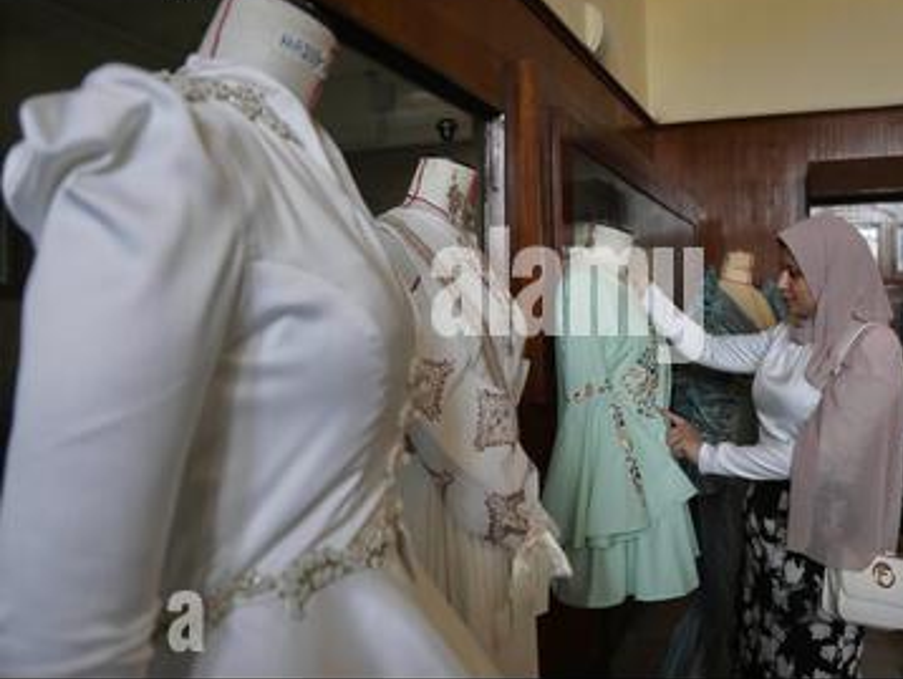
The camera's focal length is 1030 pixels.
**Question:** I'm curious how wide the woman wearing hijab at (808, 445) is. Answer in a sentence.
**Answer:** From the image, the width of the woman wearing hijab at (808, 445) is estimated at 0.53 m.

**Question:** what's the real distance the pink hijab at (846, 405) to the woman wearing hijab at (808, 445)
Answer in a sentence.
**Answer:** Measured point to point, the pink hijab at (846, 405) and the woman wearing hijab at (808, 445) are 0.13 m apart.

**Question:** Estimate the camera's range to the woman wearing hijab at (808, 445). Answer in a sentence.
**Answer:** The distance from the camera to the woman wearing hijab at (808, 445) is 2.34 m.

**Question:** What's farther from the viewpoint: the garment on display at (470, 425) or the pink hijab at (846, 405)? Answer in a sentence.
**Answer:** As for the garment on display at (470, 425) and the pink hijab at (846, 405), the farther away is the pink hijab.

